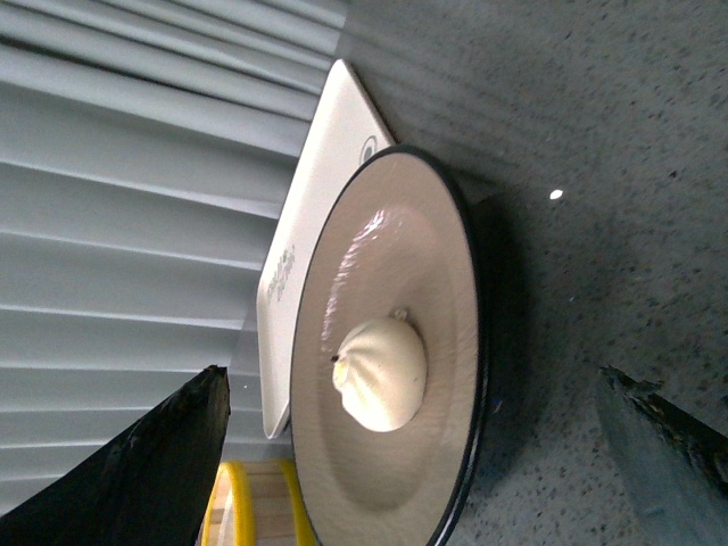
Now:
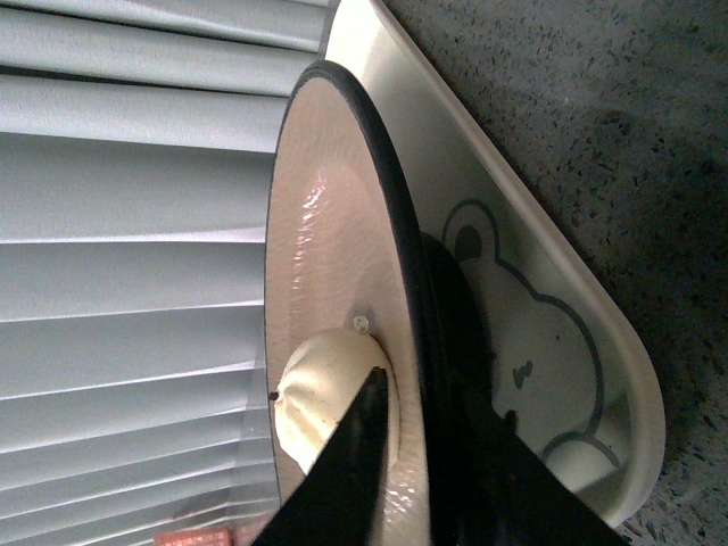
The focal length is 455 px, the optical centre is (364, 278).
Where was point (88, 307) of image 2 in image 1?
[137, 242]
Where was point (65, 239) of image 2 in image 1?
[143, 184]
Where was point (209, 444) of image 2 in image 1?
hidden
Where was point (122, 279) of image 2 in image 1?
[164, 226]
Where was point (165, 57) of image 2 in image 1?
[233, 84]
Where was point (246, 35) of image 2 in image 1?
[279, 79]
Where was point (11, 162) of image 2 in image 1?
[126, 131]
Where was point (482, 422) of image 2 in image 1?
on the gripper
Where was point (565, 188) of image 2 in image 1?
[395, 120]
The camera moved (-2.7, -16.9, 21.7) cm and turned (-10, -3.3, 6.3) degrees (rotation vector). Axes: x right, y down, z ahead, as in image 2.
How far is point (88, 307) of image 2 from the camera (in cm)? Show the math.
Same point in image 1: (137, 242)
Lens distortion: small
Without the rotation = (137, 242) rotated by (10, 3.3, -6.3) degrees = (157, 186)
Disparity in y = 186 - 307 = -121 px
Pixels from centre = 186 - 278 = -92 px
Depth = (focal length * move down - pixels from centre * move ahead) / disparity = (455 * (-16.9) - (-92) * 21.7) / (-121) = (-7689.5 - (-1996.4)) / (-121) = -5693.1 / (-121) = 47.1 cm
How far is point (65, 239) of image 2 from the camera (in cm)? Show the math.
Same point in image 1: (143, 184)
Lens distortion: small
Without the rotation = (143, 184) rotated by (10, 3.3, -6.3) degrees = (151, 126)
Disparity in y = 126 - 239 = -113 px
Pixels from centre = 126 - 278 = -152 px
Depth = (focal length * move down - pixels from centre * move ahead) / disparity = (455 * (-16.9) - (-152) * 21.7) / (-113) = (-7689.5 - (-3298.4)) / (-113) = -4391.1 / (-113) = 38.9 cm
